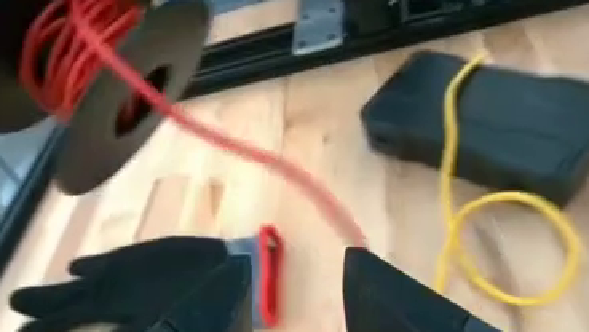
Which of these is closer to the viewer: point column 77, row 243 or point column 67, row 56? Return JSON. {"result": "point column 67, row 56"}
What depth would a depth sensor at the camera report for point column 32, row 197? I need it in centimeters. Return JSON. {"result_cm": 52.7}
Need to know how much deeper point column 11, row 281 is than point column 522, row 181. I need it in centimeters. Return JSON. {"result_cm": 12.3}
Need to know the nearer one: point column 11, row 26 or point column 519, row 162. Return JSON. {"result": "point column 11, row 26"}
I need the actual distance from point column 11, row 26 to point column 11, row 281, not the on-screen one. I need it in centimeters. Return JSON. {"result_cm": 40.7}
If I drew a straight line from point column 77, row 243 to point column 522, row 181, how long would it be? I need it in centimeters. Return JSON. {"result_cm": 37.4}
